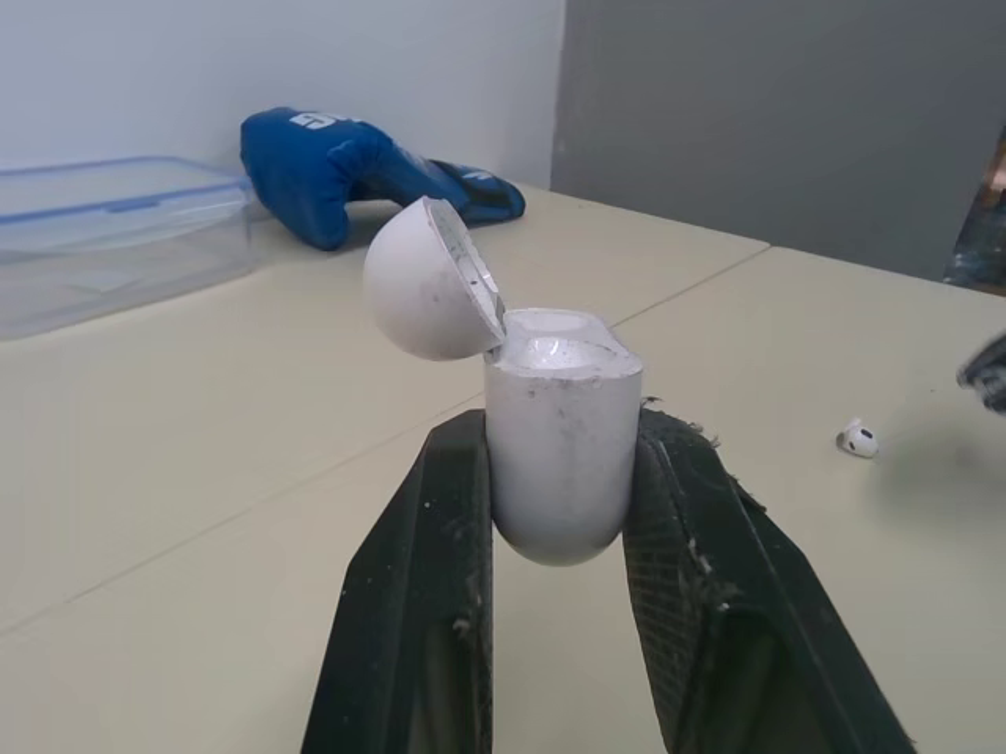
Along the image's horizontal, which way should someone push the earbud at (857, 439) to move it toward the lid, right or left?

Left.

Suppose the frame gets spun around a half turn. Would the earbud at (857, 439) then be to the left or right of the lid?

Left.

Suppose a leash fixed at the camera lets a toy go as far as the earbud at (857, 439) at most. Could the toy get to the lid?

Yes.

